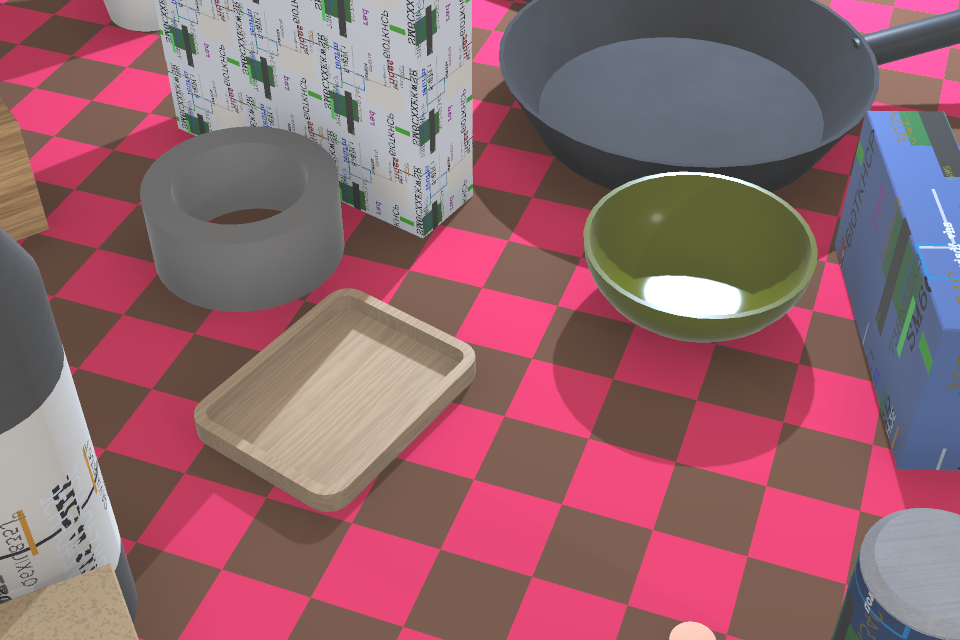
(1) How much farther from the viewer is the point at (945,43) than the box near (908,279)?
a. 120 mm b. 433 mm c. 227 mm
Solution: c. 227 mm
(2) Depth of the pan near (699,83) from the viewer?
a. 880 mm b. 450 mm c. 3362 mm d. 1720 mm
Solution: a. 880 mm
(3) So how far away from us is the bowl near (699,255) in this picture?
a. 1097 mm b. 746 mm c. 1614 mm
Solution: b. 746 mm
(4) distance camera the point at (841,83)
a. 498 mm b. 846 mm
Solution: b. 846 mm
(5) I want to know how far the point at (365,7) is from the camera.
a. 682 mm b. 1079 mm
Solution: a. 682 mm
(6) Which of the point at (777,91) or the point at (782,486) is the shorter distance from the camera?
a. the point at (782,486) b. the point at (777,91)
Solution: a. the point at (782,486)
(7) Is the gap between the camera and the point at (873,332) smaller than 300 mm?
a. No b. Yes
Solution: a. No
